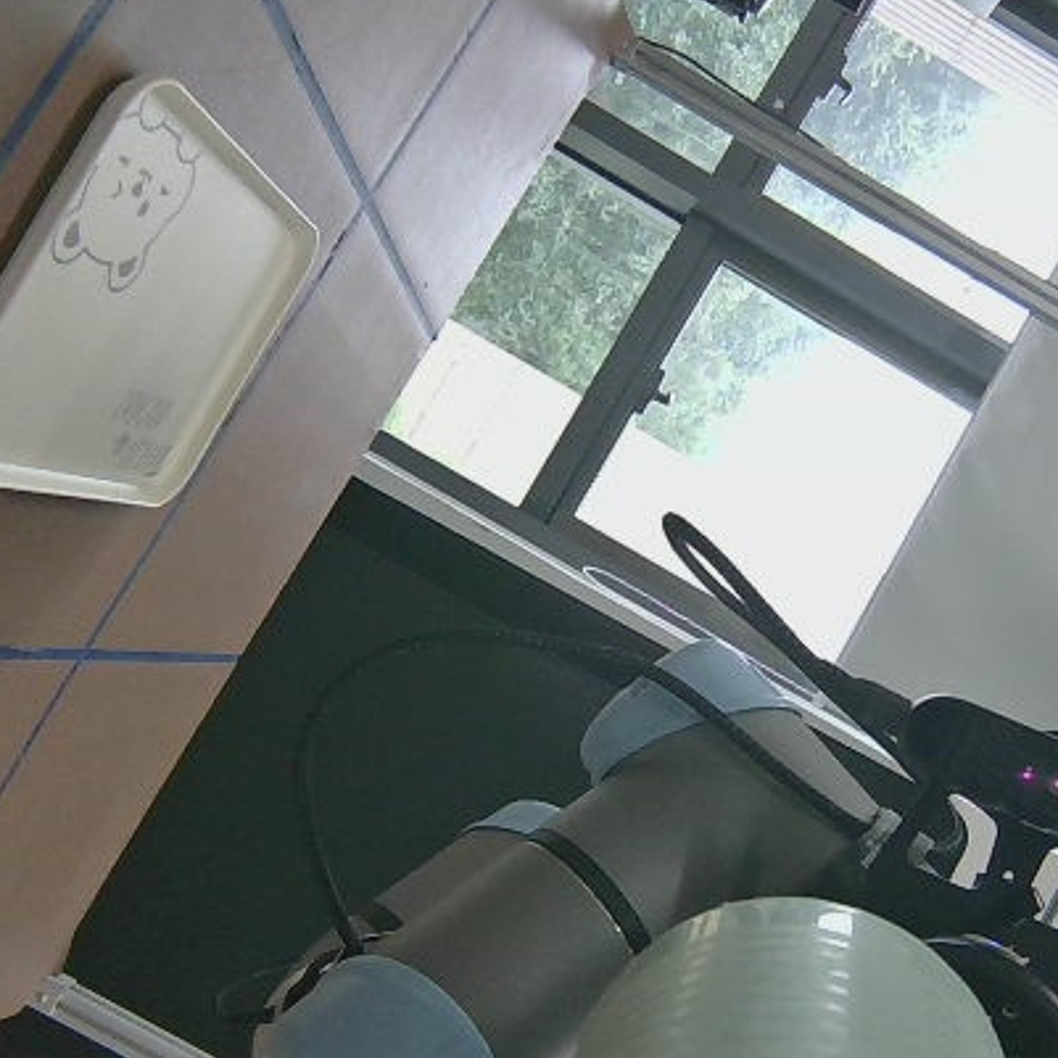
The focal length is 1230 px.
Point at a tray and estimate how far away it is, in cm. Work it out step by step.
Position in the image: (146, 288)
Endpoints: (28, 489), (233, 144)
Size in pixels = sqrt((233 - 28)**2 + (489 - 144)**2) = 401 px
Real size ~ 22.3 cm
Depth = focal length * real size / size in pixels = 1230 * 22.3 / 401 = 68.4 cm
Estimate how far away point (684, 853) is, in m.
0.417
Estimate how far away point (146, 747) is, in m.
1.155
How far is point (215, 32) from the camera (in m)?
0.618
